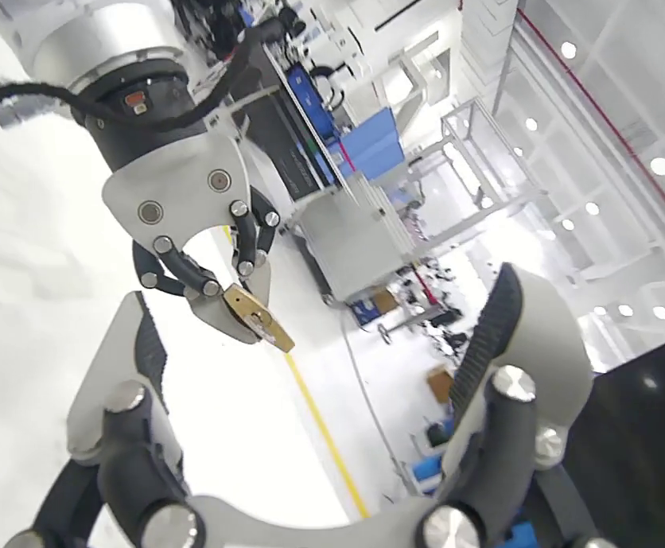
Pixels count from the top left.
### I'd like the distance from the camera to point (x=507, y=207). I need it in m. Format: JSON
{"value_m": 3.038}

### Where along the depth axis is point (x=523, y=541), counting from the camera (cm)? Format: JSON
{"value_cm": 212.7}

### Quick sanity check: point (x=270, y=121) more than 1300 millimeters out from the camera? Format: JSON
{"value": true}

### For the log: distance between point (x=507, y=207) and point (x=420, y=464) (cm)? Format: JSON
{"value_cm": 204.1}

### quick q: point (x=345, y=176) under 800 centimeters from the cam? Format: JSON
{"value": true}

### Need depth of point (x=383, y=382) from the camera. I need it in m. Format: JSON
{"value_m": 3.465}

